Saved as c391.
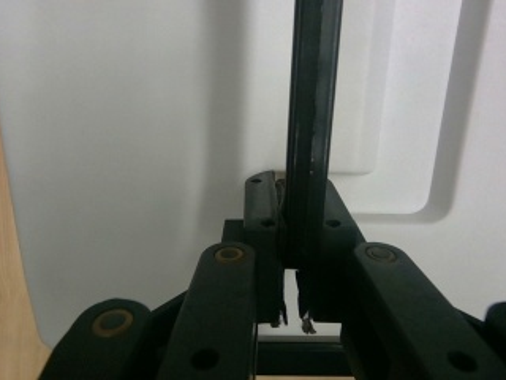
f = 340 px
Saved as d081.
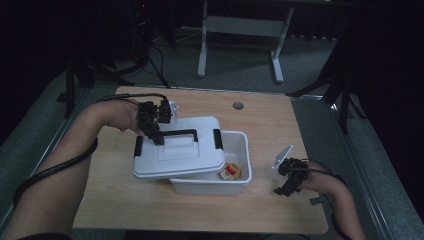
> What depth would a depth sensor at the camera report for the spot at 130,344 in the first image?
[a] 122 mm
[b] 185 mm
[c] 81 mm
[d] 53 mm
d
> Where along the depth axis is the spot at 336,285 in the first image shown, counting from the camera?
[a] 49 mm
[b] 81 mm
b
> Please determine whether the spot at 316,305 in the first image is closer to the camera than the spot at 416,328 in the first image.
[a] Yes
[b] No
b
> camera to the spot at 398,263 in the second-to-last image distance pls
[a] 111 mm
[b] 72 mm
b
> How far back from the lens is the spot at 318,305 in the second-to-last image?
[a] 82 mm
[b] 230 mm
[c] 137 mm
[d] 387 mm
a
